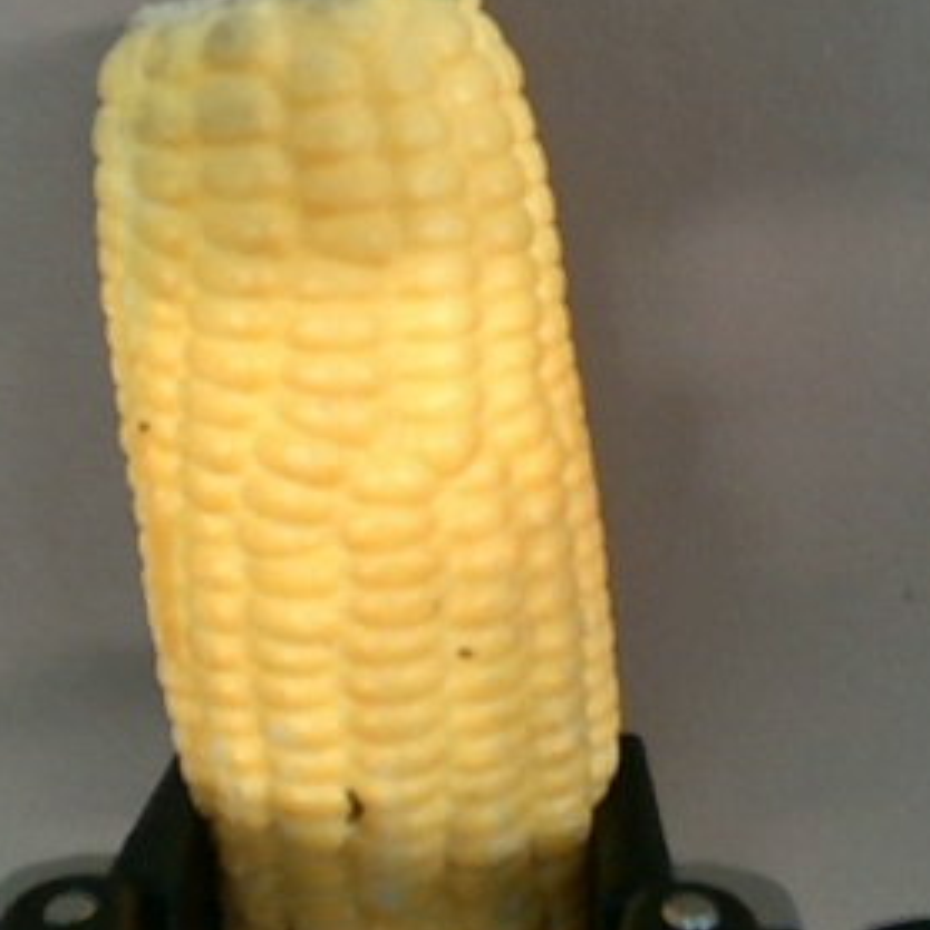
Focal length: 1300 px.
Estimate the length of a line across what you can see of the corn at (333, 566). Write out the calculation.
True span ~ 4.6 cm
Endpoints: (148, 594), (601, 526)
Span in pixels = sqrt((601 - 148)**2 + (594 - 526)**2) = 458 px
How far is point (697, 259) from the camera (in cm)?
15.4
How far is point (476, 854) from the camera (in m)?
0.130
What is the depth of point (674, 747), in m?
0.178
